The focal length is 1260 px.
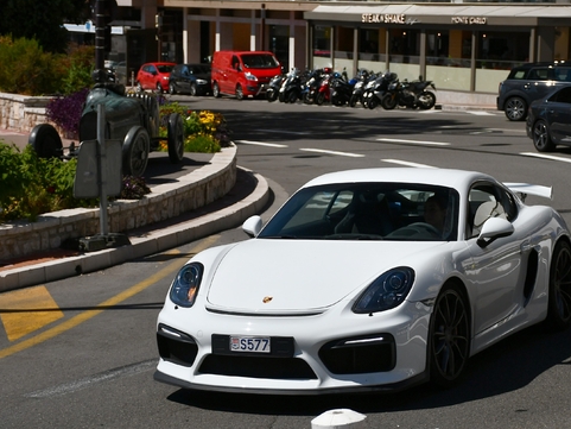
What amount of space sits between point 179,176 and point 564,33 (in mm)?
33835

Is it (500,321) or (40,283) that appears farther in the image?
(40,283)

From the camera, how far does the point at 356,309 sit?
6991 mm

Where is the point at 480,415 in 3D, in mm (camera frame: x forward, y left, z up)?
(6878, -1066, -1098)

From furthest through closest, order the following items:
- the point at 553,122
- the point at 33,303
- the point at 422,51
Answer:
the point at 422,51 → the point at 553,122 → the point at 33,303

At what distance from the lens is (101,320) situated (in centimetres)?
1004

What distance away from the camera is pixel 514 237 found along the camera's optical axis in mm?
8517

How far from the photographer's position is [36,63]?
2822 centimetres

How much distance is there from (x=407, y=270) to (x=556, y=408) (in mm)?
1133

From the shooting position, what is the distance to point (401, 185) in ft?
27.5

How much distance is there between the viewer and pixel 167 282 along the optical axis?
11.7 meters

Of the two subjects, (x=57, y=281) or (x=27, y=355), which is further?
(x=57, y=281)

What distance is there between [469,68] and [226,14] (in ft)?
91.0

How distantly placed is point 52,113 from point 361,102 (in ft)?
76.9

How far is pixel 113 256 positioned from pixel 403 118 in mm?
26341

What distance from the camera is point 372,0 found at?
5841cm

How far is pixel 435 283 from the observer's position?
7.25 meters

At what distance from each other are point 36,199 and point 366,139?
17335 mm

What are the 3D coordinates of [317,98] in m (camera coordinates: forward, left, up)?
(47.00, -1.19, 4.33)

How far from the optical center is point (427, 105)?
1727 inches

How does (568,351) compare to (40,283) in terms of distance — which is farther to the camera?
(40,283)

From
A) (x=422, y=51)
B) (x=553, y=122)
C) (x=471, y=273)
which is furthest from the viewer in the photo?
(x=422, y=51)

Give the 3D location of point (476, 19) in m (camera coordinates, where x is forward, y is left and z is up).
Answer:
(49.71, -7.55, 7.70)
